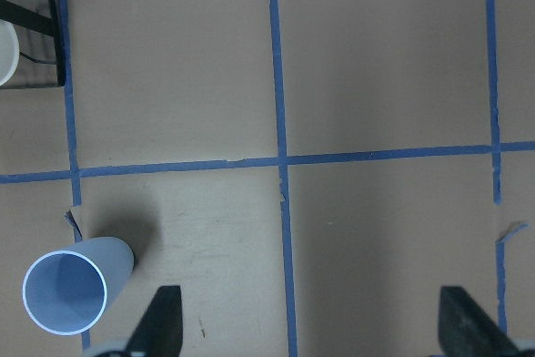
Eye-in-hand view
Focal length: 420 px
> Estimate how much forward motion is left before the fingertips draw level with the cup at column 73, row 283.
0.283 m
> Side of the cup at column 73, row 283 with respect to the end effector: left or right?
left
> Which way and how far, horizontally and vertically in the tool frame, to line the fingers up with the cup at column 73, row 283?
left: 0.233 m; down: 0.127 m
